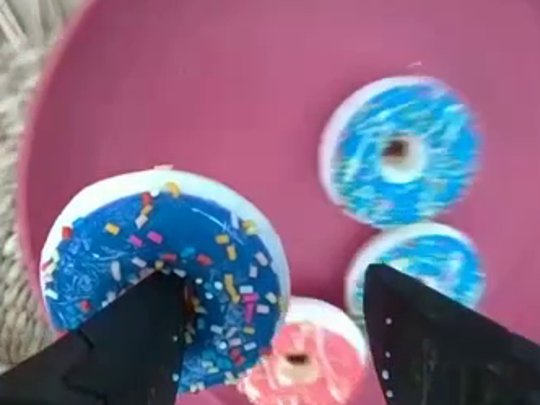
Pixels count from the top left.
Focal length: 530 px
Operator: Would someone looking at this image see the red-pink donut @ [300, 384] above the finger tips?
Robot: Nope.
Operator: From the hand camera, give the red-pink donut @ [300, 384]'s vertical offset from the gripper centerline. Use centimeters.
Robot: down by 7
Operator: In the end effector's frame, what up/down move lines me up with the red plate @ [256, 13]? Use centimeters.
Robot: up by 6
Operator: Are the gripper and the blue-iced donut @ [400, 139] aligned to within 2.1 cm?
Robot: Nope.
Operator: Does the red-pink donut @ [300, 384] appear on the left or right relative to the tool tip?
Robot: right
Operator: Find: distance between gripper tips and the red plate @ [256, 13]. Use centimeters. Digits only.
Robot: 9
